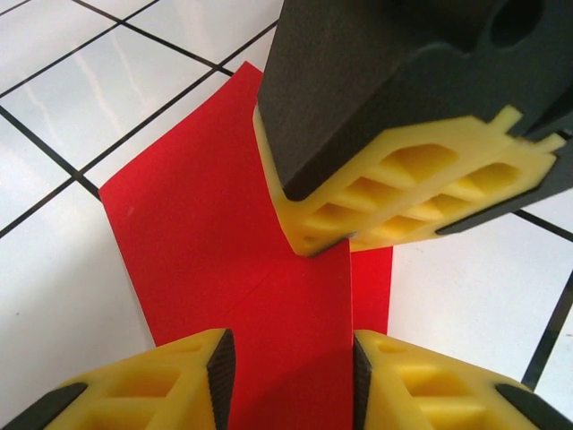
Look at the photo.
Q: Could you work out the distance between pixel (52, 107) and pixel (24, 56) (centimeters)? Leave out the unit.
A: 6.8
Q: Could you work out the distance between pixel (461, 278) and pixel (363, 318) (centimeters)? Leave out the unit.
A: 3.9
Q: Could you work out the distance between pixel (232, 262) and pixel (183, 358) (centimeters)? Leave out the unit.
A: 6.2
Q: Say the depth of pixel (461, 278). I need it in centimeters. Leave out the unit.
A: 12.9
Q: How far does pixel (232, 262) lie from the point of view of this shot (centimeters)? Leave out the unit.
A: 13.5
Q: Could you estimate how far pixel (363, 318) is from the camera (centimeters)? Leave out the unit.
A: 12.4
